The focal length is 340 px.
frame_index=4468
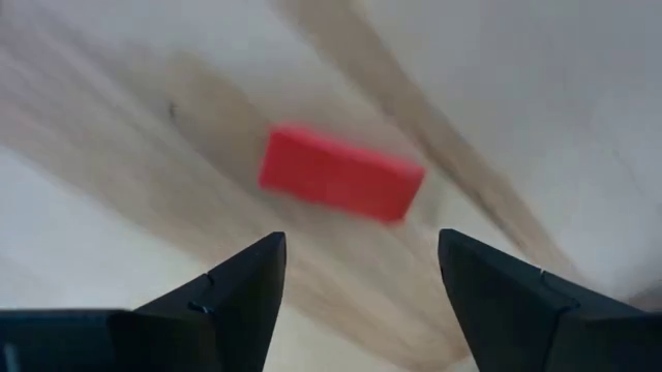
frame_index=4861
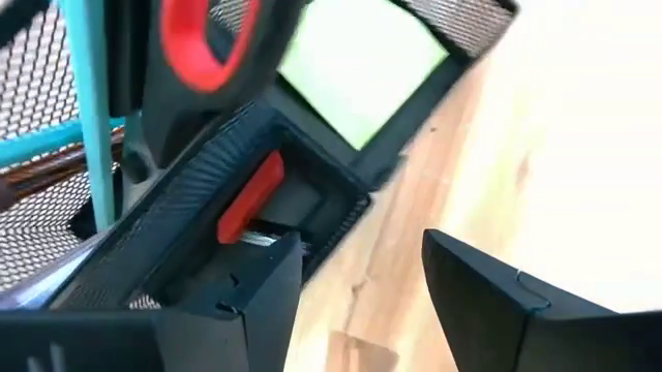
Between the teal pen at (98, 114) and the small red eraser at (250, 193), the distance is 7.9cm.
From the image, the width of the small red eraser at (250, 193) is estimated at 1.3cm.
